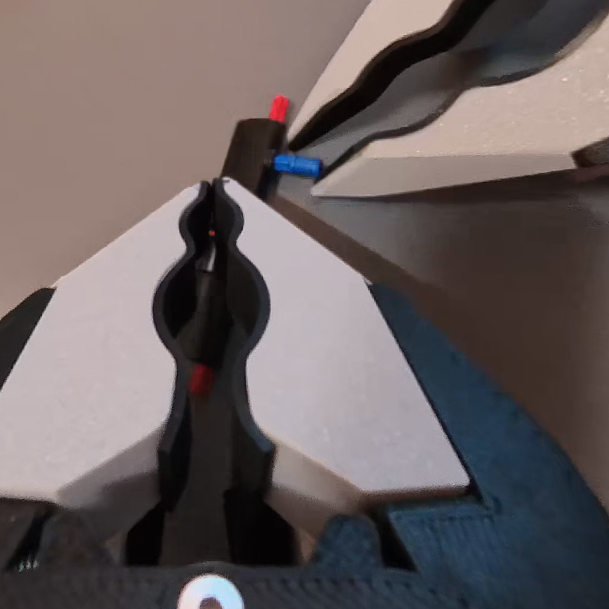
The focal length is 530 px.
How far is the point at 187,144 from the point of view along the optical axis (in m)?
0.152

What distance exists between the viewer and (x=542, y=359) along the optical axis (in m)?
0.167

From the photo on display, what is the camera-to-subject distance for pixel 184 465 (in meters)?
0.079

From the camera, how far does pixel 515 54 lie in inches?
6.98

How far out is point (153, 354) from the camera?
80mm
